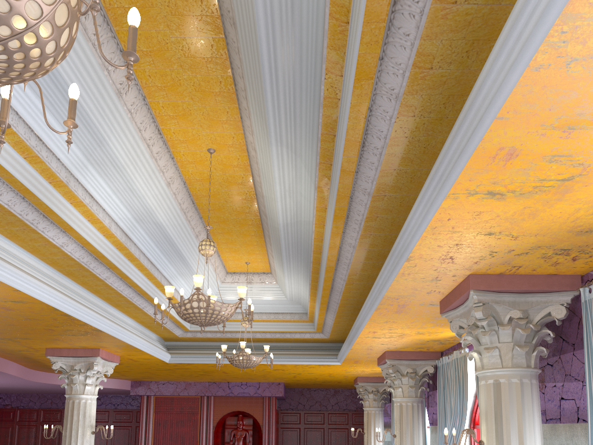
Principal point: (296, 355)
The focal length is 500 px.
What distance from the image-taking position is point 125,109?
468 cm

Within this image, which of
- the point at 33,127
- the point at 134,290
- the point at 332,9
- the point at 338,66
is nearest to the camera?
the point at 332,9

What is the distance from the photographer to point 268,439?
16293 mm

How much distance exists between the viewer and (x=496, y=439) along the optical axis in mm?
4844

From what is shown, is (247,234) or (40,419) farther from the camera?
(40,419)

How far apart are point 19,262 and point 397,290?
4.22 meters

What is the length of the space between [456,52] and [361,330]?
4992 millimetres

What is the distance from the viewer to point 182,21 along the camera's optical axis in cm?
391

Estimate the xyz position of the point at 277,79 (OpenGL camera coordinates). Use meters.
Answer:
(-0.15, 2.15, -3.85)

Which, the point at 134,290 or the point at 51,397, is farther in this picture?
the point at 51,397

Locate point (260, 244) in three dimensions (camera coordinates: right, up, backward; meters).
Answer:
(-0.62, 1.95, -8.65)

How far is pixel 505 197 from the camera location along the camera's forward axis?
10.4 ft

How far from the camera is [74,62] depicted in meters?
3.87

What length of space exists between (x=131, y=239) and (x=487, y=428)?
5.04 m

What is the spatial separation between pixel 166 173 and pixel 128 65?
15.2 ft

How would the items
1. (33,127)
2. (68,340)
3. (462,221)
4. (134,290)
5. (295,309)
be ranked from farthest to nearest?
(295,309) → (68,340) → (134,290) → (33,127) → (462,221)

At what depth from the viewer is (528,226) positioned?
360cm

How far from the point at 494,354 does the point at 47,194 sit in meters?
4.64

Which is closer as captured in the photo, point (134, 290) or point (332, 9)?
point (332, 9)

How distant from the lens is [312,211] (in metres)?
5.80

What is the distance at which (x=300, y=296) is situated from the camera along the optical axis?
10.1 meters

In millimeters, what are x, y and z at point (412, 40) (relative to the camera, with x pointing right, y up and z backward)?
(612, 1667, -2626)

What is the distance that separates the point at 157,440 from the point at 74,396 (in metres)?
6.96
